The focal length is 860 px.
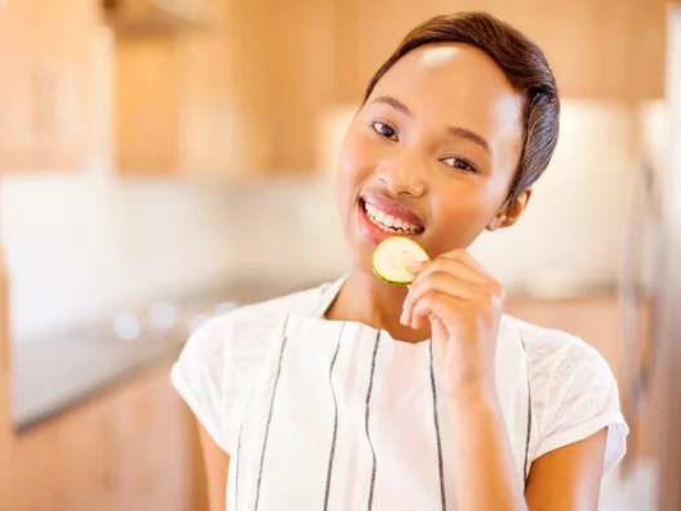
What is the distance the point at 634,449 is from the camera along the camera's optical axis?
3.02m

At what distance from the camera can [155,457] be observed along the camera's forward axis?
2279 mm

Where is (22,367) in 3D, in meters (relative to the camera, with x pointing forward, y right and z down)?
(2.15, -0.79, 0.28)

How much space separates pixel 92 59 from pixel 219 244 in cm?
202

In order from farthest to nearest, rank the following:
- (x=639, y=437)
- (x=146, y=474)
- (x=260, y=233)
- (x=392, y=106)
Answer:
(x=260, y=233) > (x=639, y=437) > (x=146, y=474) > (x=392, y=106)

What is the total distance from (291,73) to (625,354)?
6.46 ft

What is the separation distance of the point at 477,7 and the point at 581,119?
688 mm

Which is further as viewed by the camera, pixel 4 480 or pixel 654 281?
pixel 654 281

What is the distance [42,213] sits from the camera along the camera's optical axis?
2.48 m

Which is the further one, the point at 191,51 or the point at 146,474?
the point at 191,51

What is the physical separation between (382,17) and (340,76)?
1.01 ft

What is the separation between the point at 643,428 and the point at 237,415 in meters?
2.75

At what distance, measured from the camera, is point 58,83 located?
1881 mm

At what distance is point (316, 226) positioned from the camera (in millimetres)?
4196

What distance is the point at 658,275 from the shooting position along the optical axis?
219 centimetres

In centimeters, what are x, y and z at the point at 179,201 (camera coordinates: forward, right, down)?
(351, -65, -22)

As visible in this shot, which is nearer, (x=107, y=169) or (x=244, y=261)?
(x=107, y=169)

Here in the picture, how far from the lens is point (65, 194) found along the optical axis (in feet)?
8.53

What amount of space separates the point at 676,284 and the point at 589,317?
5.03 ft

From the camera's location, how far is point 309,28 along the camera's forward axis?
3.77m

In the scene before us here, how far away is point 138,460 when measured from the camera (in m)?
2.18

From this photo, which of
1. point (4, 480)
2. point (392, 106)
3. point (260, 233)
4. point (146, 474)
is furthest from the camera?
point (260, 233)

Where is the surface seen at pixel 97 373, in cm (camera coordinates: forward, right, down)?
(208, -58, 28)
